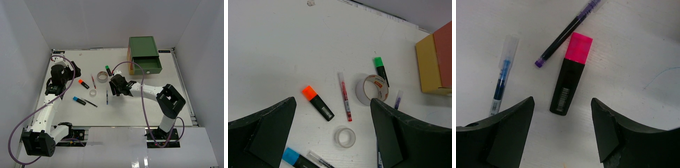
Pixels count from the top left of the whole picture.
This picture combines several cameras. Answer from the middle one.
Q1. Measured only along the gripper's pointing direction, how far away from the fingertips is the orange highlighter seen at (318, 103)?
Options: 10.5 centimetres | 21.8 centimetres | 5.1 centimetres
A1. 10.5 centimetres

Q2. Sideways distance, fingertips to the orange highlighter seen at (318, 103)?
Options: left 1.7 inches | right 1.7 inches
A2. left 1.7 inches

